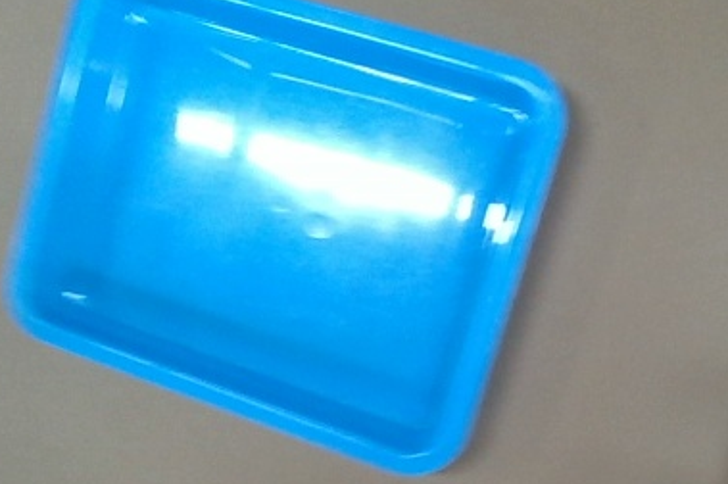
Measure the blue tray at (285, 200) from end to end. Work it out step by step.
True span ~ 25.9 cm
Edge pixels: (223, 406), (336, 10)
Span in pixels = sqrt((336 - 223)**2 + (406 - 10)**2) = 412 px
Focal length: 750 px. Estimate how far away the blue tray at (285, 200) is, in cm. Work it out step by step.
Distance from the camera = focal length * true span / span in pixels = 750 * 25.9 / 412 = 47.1 cm
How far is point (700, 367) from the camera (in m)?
0.463
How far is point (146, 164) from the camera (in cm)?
51.1
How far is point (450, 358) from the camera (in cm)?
48.6
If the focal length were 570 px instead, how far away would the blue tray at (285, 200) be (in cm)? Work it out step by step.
Distance from the camera = focal length * true span / span in pixels = 570 * 25.9 / 412 = 35.8 cm
